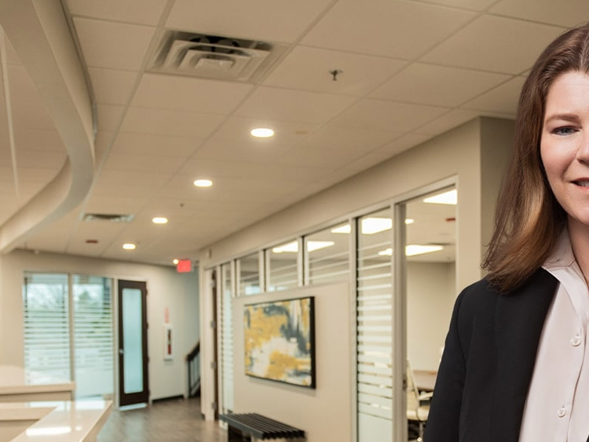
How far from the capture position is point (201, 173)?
22.8ft

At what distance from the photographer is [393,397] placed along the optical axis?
20.2 feet

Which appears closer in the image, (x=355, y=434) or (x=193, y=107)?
(x=193, y=107)

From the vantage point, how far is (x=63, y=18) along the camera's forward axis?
3505 mm

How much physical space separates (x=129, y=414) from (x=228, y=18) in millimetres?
11512

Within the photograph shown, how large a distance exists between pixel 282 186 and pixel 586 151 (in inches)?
269

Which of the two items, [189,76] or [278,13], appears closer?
[278,13]

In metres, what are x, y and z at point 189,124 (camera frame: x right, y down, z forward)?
(-0.64, -0.59, 5.25)

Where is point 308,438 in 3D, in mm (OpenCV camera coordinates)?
(135, 2054, 7984)

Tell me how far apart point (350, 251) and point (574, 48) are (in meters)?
6.26

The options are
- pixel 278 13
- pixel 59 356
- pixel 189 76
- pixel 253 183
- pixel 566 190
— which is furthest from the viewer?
pixel 59 356

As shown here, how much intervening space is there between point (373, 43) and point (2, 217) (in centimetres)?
791

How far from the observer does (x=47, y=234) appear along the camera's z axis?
11540 mm

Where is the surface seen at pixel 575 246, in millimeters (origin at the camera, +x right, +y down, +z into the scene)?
(305, 27, 889)

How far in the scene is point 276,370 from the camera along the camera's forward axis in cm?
872

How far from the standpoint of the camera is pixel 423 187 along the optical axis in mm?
5741

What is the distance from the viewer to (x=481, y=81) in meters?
4.20

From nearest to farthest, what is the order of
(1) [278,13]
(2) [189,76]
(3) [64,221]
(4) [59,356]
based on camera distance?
(1) [278,13]
(2) [189,76]
(3) [64,221]
(4) [59,356]

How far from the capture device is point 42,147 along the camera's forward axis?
6.19 meters

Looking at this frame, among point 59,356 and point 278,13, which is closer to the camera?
point 278,13

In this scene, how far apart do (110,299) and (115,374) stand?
1358 mm

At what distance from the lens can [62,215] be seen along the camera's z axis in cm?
832

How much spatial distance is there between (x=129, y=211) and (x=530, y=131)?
867 cm
